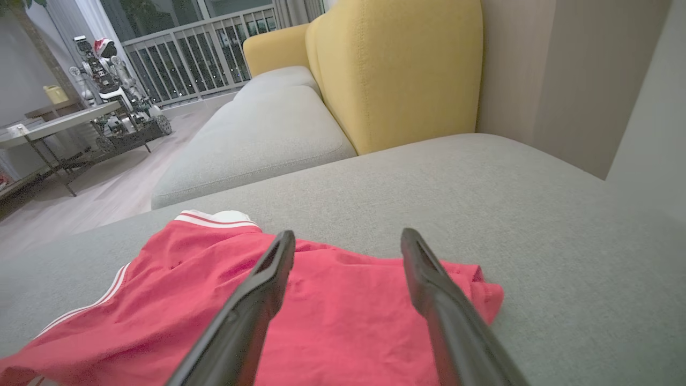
depth of point 621,333: 0.191 m
camera depth of point 218,26: 3.290 m
measured depth of the yellow cushion at 397,69: 0.573 m
depth reading for point 563,170: 0.373 m
point 306,333 distance to camera: 0.214 m
point 315,253 or point 503,58 nearer camera: Point 315,253
